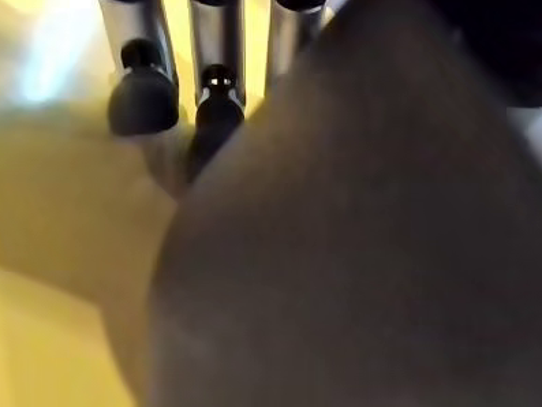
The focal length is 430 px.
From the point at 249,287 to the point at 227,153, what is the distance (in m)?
0.026

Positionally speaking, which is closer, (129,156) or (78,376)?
(78,376)

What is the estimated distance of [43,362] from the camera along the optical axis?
0.241 feet

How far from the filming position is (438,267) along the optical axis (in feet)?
0.213

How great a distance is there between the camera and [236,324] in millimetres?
70

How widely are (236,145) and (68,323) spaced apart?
45 mm

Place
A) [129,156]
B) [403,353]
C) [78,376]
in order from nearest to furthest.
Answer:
[403,353], [78,376], [129,156]

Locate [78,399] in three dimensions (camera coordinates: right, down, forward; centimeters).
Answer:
(-3.4, 3.4, 7.4)

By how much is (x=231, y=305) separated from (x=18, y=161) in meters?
0.056

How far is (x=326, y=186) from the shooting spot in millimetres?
66

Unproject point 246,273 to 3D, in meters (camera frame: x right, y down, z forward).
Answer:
(-0.004, 0.012, 0.070)

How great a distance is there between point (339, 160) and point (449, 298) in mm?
26

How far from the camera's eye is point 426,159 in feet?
0.185

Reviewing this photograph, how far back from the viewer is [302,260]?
63mm

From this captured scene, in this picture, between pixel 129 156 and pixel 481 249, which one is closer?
pixel 481 249

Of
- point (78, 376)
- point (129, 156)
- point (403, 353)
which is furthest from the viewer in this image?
point (129, 156)

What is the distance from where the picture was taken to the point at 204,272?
7.6 centimetres

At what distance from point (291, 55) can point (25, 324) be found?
0.241 feet

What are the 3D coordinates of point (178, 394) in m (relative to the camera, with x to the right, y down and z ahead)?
(-0.016, 0.034, 0.076)

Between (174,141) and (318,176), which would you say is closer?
(318,176)

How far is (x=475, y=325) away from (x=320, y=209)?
2.7 cm

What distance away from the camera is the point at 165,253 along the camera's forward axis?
0.277 ft

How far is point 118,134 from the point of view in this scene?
0.344 feet
